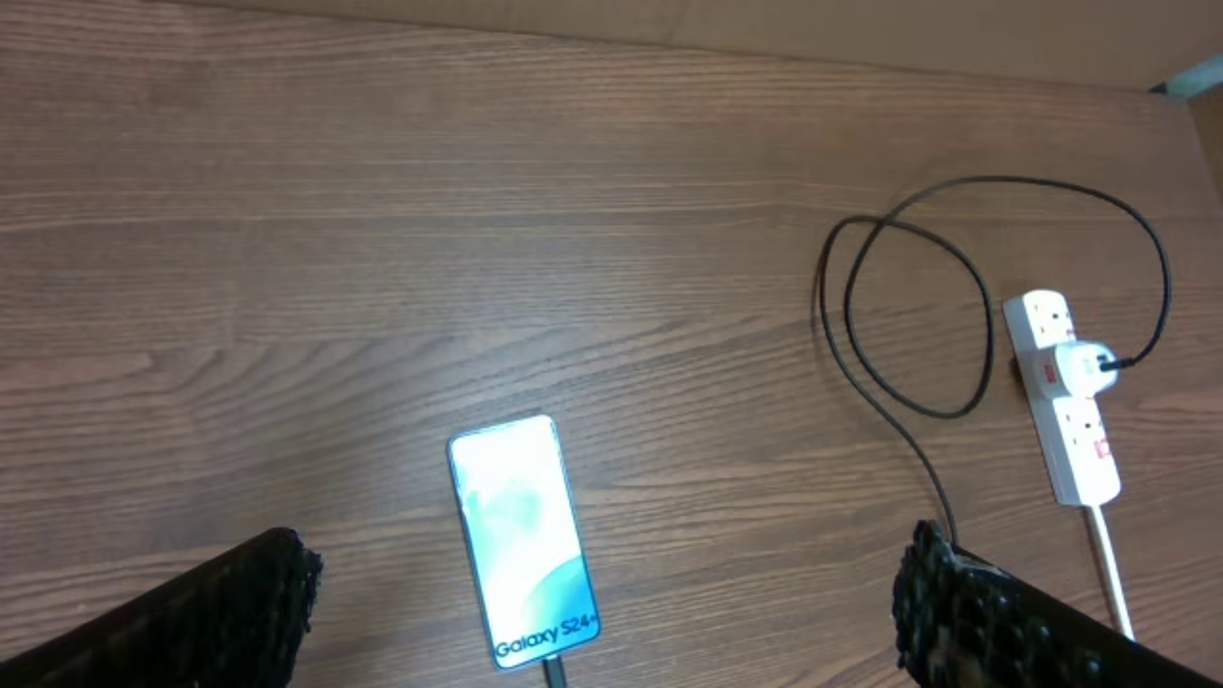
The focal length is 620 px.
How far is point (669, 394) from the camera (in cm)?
49.2
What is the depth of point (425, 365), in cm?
43.9
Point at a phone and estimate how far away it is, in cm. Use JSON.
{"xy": [507, 465], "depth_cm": 43.4}
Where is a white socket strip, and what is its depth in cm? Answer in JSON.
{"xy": [1080, 461], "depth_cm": 57.7}
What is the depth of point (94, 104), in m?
0.410
